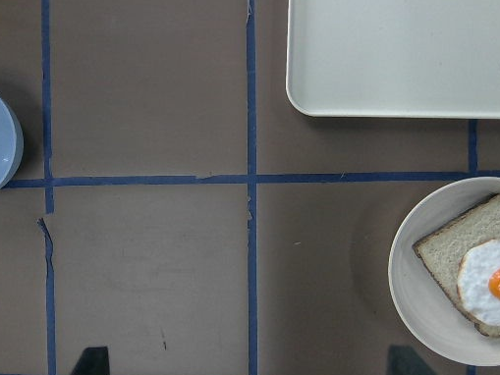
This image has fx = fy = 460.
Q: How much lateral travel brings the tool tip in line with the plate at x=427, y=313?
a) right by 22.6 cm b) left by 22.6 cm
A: a
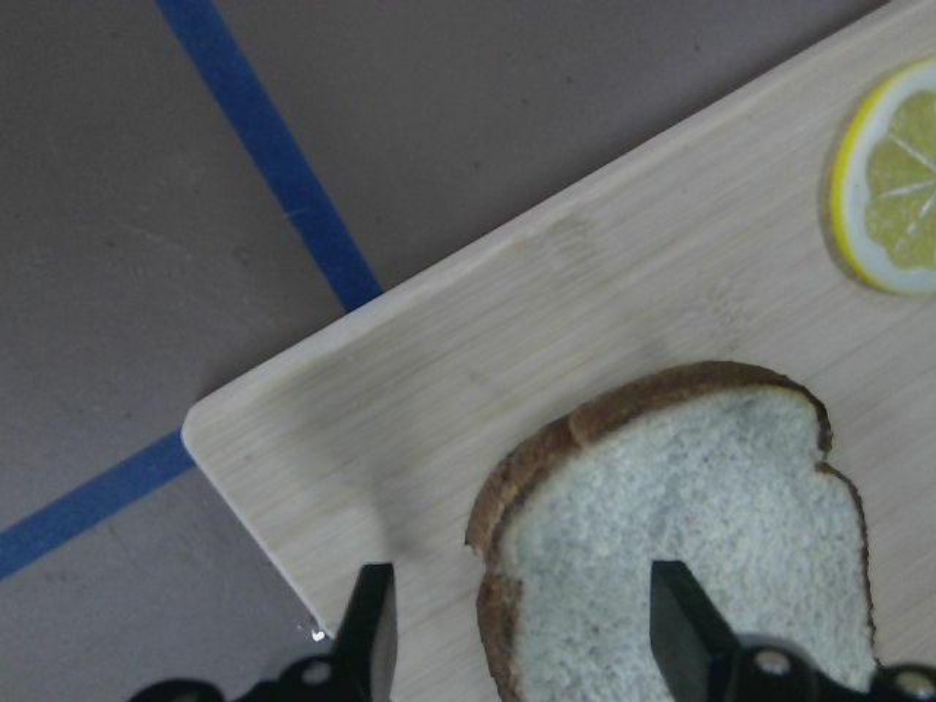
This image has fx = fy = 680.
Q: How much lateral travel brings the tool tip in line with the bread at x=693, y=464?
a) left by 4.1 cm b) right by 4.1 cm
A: b
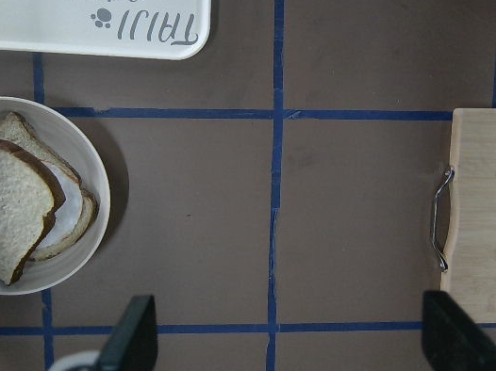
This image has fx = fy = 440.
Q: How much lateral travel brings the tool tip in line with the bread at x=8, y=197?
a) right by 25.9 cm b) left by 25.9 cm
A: b
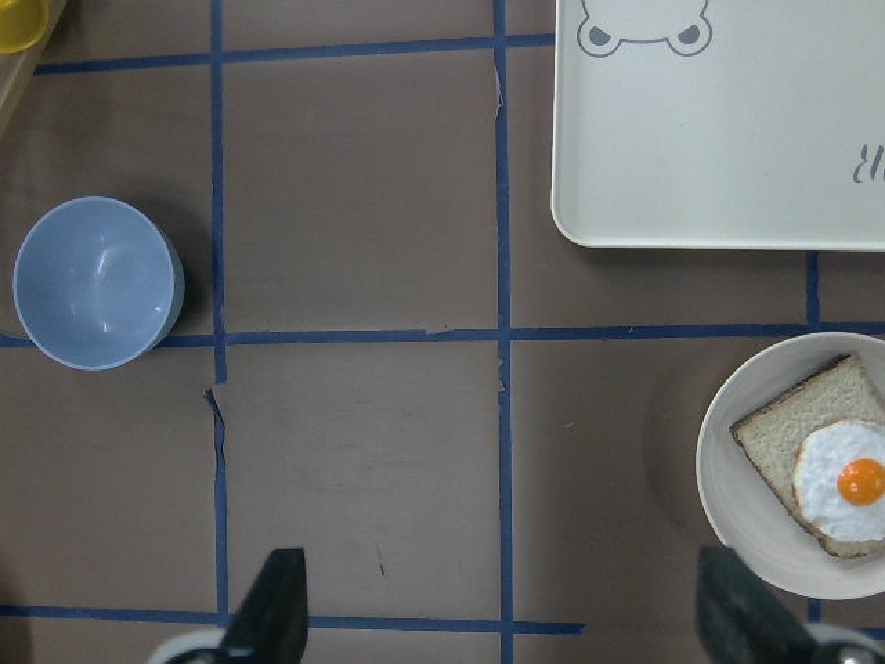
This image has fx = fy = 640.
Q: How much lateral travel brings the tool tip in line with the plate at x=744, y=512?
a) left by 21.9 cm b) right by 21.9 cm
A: b
